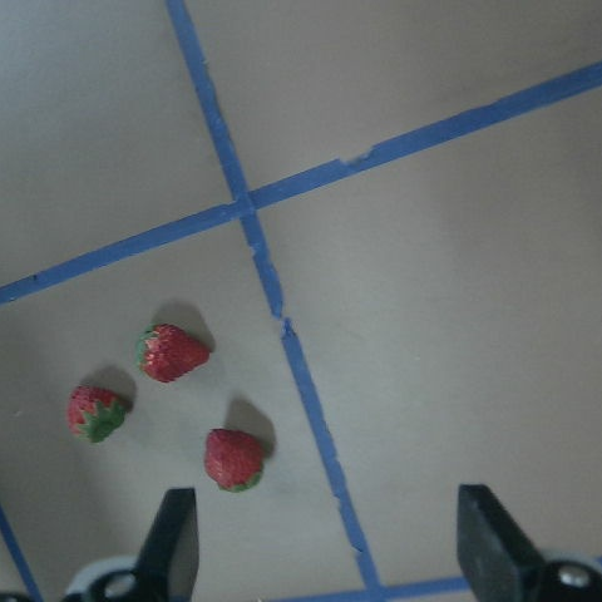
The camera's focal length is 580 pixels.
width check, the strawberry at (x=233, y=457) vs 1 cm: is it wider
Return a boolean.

True

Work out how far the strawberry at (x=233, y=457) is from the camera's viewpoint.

About 310 mm

